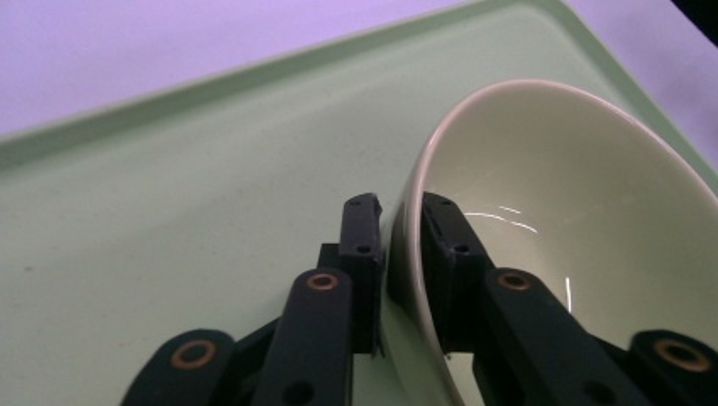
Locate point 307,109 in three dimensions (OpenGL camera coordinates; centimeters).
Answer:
(-2.2, 4.0, -15.6)

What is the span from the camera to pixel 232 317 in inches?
4.56

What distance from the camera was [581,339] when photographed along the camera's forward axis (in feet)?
0.182

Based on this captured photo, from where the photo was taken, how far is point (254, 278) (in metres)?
0.122

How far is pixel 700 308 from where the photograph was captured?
122mm

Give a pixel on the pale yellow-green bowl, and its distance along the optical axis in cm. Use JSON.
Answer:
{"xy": [544, 237], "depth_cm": 16.4}

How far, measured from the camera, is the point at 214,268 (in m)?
0.119

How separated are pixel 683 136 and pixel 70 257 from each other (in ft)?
1.084

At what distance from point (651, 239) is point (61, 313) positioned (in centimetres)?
19.9

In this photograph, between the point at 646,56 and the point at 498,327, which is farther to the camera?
the point at 646,56

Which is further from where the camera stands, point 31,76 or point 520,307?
point 31,76

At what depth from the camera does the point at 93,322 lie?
0.103 meters

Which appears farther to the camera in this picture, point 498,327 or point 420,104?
point 420,104

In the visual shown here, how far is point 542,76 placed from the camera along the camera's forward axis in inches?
9.03

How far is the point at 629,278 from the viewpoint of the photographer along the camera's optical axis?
148 millimetres

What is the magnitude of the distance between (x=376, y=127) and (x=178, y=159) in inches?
3.24

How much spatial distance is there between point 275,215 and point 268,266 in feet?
0.061

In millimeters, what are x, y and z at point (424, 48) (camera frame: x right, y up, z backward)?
(35, 84, -198)
